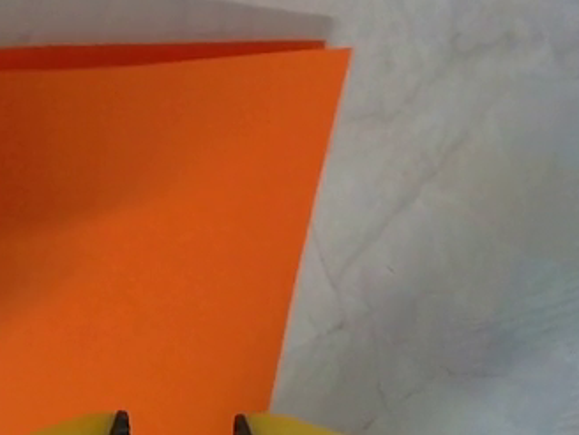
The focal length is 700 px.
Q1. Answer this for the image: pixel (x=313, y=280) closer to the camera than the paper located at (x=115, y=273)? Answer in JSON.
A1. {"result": false}

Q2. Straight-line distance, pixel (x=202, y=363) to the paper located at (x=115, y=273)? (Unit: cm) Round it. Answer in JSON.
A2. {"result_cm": 4}

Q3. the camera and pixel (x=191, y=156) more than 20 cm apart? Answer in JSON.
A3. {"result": false}

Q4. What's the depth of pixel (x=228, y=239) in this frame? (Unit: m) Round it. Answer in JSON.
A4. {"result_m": 0.15}

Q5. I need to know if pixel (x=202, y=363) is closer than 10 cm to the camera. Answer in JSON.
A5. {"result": false}

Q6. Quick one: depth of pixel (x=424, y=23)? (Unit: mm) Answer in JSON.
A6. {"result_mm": 180}

